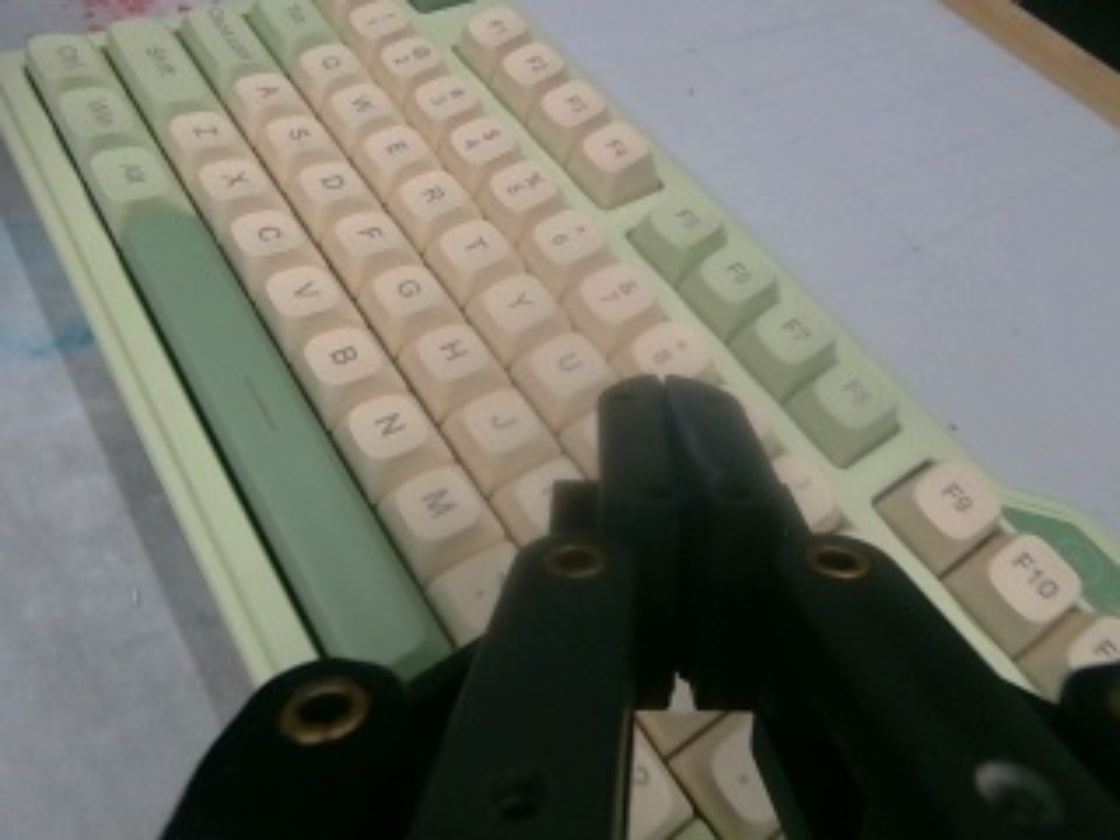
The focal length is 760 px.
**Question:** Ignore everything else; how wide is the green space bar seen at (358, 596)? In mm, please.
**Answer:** My estimate is 17 millimetres.

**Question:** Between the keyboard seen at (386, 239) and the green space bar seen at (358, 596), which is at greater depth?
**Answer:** The keyboard is the more distant one.

